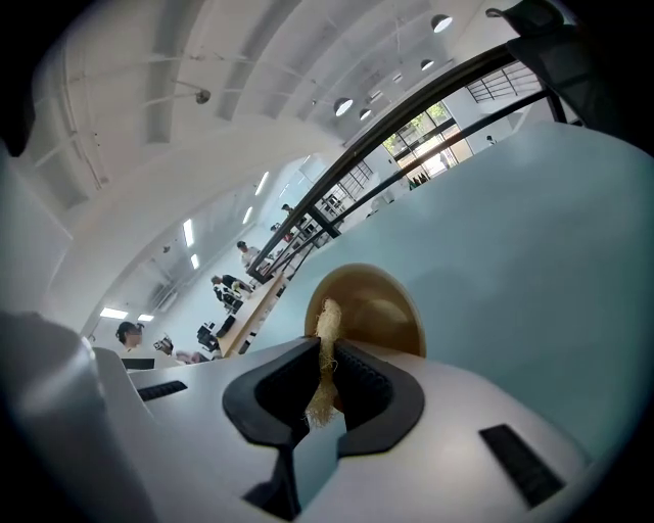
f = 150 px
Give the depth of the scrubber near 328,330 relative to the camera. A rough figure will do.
Approximately 0.1 metres.
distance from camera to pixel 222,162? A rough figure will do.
Approximately 2.2 metres.
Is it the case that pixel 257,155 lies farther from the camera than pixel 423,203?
Yep.
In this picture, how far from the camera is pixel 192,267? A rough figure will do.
Approximately 4.5 metres.
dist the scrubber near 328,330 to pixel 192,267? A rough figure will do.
Approximately 6.5 metres.
